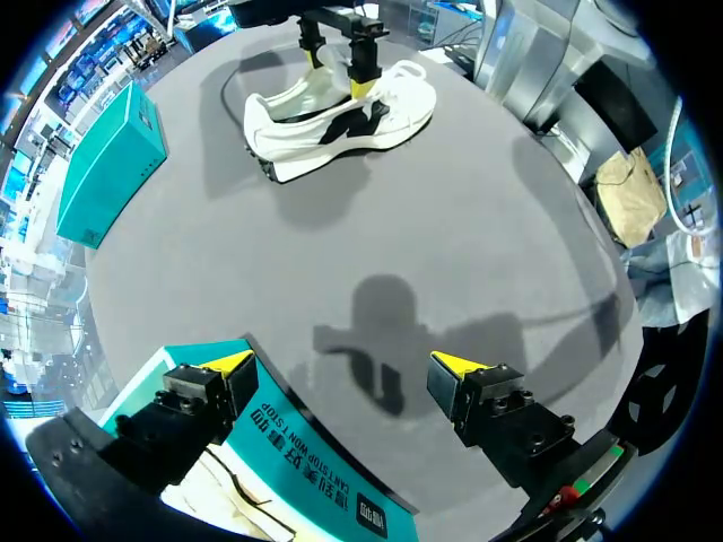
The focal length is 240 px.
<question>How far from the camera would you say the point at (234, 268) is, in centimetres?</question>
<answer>The distance between the lens and the point at (234, 268) is 28.8 centimetres.</answer>
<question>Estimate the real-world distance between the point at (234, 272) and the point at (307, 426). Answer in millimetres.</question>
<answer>The point at (234, 272) and the point at (307, 426) sit about 214 millimetres from each other.</answer>
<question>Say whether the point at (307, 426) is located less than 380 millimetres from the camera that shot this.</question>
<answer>Yes.</answer>
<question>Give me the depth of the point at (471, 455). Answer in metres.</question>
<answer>Looking through the camera, the point at (471, 455) is about 0.226 metres away.</answer>
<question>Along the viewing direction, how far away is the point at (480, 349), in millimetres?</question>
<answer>The point at (480, 349) sits 257 millimetres from the camera.</answer>
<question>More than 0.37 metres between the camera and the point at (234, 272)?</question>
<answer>No.</answer>
